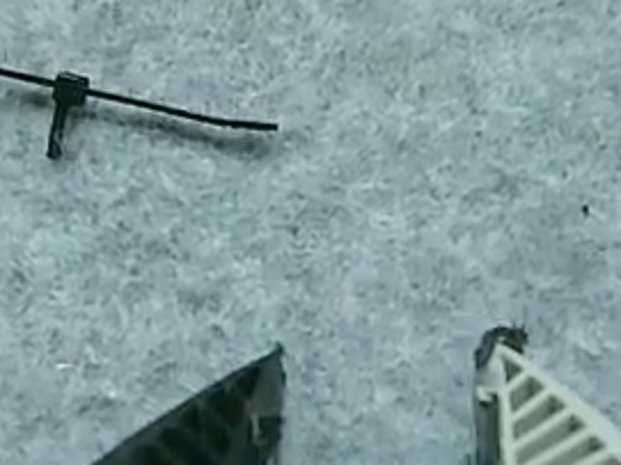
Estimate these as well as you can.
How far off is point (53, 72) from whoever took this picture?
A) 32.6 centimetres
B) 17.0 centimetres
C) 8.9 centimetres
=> B) 17.0 centimetres
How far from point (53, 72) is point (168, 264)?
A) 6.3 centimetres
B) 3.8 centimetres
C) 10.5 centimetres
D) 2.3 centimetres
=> B) 3.8 centimetres
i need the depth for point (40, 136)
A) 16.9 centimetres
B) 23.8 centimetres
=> A) 16.9 centimetres
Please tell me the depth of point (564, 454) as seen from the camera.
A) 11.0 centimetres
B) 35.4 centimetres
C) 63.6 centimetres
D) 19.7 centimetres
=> A) 11.0 centimetres
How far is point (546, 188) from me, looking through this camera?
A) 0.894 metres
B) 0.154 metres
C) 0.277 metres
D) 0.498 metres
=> B) 0.154 metres
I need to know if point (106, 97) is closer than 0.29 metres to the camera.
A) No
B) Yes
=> B) Yes
